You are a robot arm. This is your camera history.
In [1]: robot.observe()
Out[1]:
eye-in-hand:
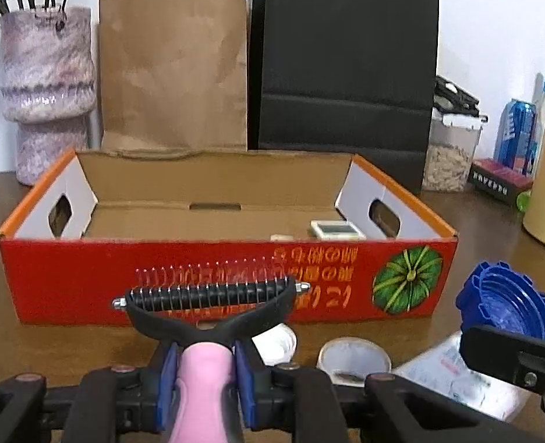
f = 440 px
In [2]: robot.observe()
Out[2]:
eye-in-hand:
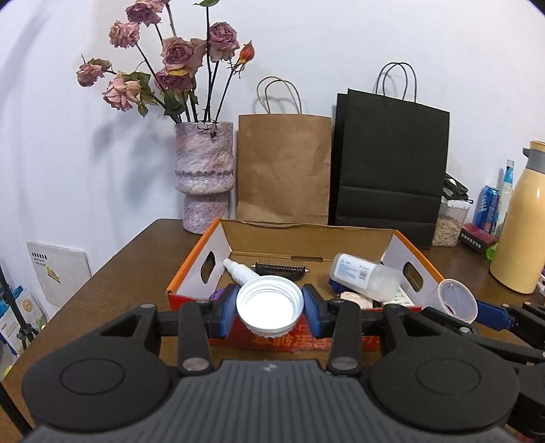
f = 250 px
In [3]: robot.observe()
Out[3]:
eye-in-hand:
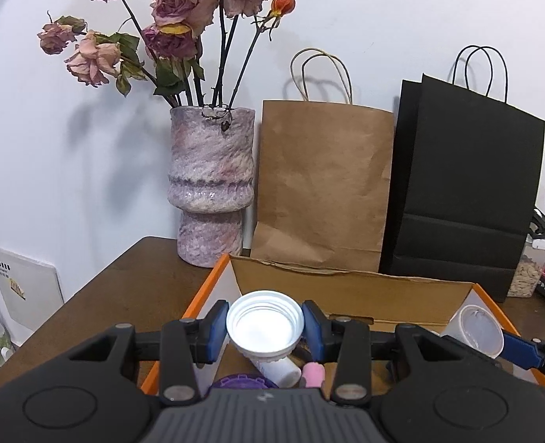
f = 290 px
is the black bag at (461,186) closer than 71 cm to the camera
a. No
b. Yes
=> b. Yes
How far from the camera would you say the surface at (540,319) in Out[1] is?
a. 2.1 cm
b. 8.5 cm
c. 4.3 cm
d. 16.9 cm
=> d. 16.9 cm
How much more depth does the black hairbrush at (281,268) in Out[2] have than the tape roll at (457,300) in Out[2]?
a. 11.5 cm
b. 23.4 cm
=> b. 23.4 cm
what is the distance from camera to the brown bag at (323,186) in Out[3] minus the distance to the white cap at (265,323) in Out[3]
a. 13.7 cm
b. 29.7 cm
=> b. 29.7 cm
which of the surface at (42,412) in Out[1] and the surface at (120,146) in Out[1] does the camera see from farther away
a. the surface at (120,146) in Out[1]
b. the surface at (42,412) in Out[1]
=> a. the surface at (120,146) in Out[1]
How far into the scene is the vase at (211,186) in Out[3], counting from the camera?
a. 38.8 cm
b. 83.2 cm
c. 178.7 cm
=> a. 38.8 cm
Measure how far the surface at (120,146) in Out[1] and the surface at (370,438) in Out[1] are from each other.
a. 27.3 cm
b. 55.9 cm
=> b. 55.9 cm
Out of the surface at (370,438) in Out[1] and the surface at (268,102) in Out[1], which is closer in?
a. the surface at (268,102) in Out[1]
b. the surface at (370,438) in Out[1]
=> b. the surface at (370,438) in Out[1]
